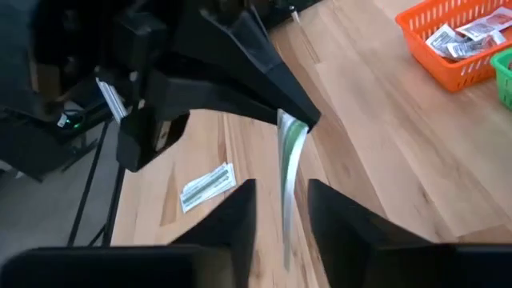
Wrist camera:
Q: move needed by the fingertips to reach the orange basket @ column 420, row 21, gripper frame
A: 18.8 centimeters to the right, 8.7 centimeters up, 25.9 centimeters forward
Q: What would it take, sideways and vertically, for the arm to point at the white packet @ column 497, row 21?
A: 27.4 centimeters to the right, 8.5 centimeters up
Q: Should the end effector go left or right so it's aligned with the green basket @ column 500, row 60?
A: right
